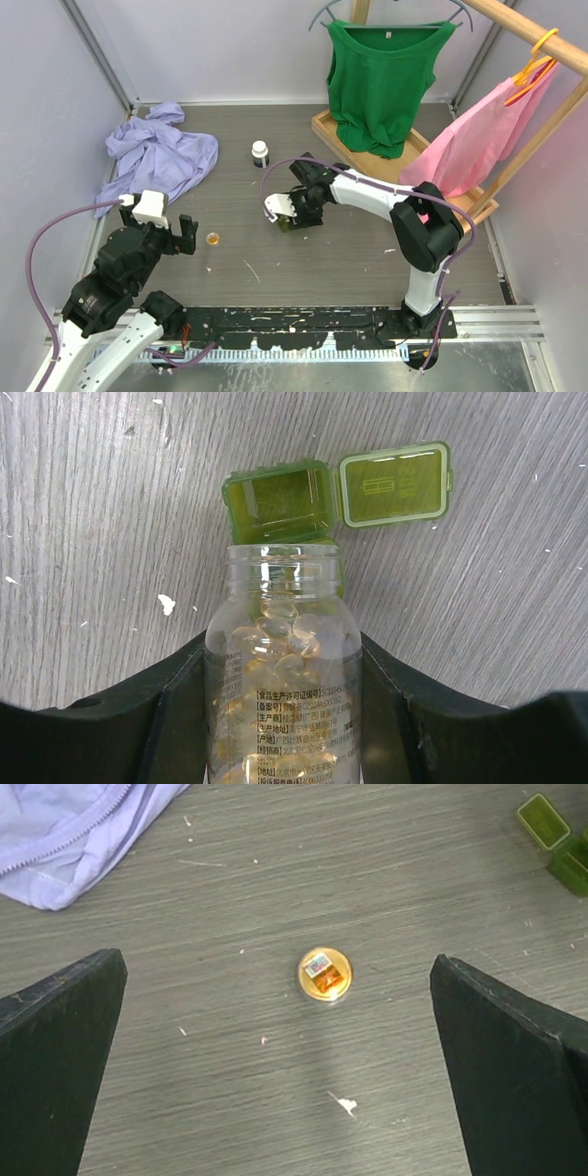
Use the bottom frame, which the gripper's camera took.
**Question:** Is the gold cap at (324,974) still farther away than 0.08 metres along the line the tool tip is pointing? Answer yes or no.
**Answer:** yes

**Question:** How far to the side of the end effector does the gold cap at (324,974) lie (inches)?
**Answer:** Compared with the fingertips, the gold cap at (324,974) sits off to the side by 1.2 inches right.

